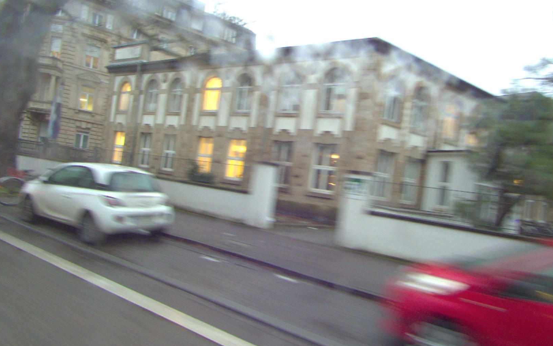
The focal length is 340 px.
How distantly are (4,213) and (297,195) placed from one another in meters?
11.0

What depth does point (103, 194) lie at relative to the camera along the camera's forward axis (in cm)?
656

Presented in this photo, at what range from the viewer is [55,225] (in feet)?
25.4

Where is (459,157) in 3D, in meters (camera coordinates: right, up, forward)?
(8.66, 0.71, 15.51)

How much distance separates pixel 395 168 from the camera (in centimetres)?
1596

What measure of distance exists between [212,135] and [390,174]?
10.3 metres

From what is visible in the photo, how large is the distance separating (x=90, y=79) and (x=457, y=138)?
32122 mm

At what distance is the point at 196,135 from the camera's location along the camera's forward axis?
20.6 metres

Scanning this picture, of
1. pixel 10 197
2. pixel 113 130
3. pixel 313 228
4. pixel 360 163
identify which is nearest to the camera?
pixel 10 197

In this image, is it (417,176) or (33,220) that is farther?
(417,176)

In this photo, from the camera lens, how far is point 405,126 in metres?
16.0

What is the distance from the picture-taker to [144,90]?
77.9 ft

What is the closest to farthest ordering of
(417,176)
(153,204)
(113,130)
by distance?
(153,204) < (417,176) < (113,130)

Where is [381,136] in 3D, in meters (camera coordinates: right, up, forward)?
(4.89, 1.62, 15.45)

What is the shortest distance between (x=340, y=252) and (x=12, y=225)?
7.25 m

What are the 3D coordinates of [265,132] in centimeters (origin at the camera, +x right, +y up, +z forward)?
(-52, 201, 1774)

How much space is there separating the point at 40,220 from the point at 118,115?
19.1 metres

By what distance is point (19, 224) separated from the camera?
24.8 feet

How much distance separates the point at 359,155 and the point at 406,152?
3008mm

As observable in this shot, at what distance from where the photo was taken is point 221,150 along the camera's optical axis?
19465 millimetres

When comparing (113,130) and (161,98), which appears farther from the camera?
(113,130)

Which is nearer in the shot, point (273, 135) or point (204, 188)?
point (204, 188)

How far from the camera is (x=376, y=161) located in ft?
49.8
